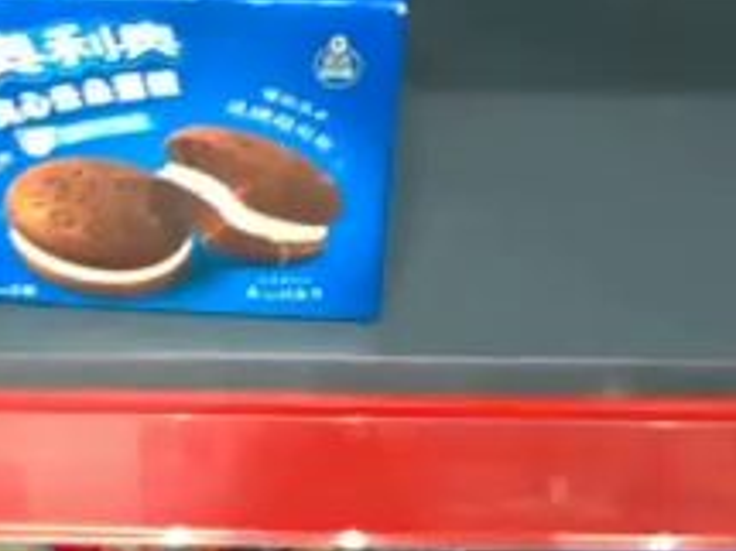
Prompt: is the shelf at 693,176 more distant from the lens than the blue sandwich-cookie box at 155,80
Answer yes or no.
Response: Yes.

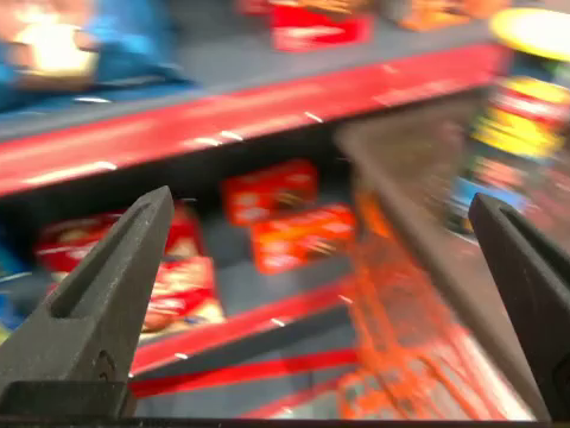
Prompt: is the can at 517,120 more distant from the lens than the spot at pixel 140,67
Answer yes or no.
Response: No.

